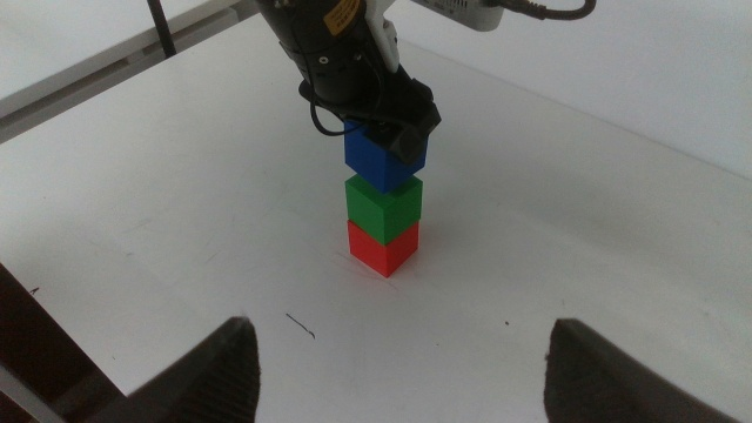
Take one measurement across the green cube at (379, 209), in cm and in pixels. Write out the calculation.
Real size ≈ 6.8 cm
Opposite edges: (347, 209), (421, 211)
Apparent size = sqrt((421 - 347)^2 + (211 - 209)^2) = 74 px
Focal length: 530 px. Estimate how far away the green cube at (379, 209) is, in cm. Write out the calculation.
Depth = focal length * real size / apparent size = 530 * 6.8 / 74 = 48.7 cm
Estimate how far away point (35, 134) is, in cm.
68.5
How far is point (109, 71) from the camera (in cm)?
86.0
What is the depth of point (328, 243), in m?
0.55
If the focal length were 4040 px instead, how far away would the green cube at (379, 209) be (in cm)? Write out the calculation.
Depth = focal length * real size / apparent size = 4040 * 6.8 / 74 = 371.2 cm
